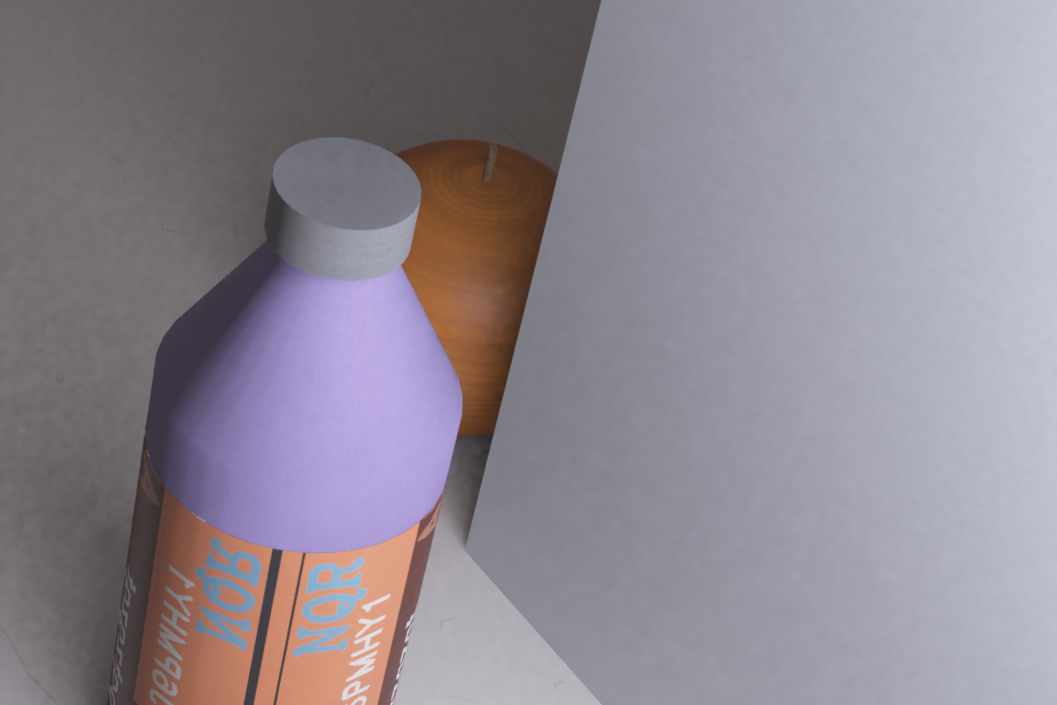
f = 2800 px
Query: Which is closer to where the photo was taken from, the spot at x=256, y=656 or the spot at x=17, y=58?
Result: spot at x=256, y=656
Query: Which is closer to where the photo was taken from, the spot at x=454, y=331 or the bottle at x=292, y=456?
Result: bottle at x=292, y=456
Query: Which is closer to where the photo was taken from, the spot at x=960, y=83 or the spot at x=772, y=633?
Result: spot at x=960, y=83
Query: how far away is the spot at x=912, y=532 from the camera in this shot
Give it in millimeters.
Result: 594
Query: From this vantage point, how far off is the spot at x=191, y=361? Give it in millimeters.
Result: 576
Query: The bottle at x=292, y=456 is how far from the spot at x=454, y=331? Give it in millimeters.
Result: 164
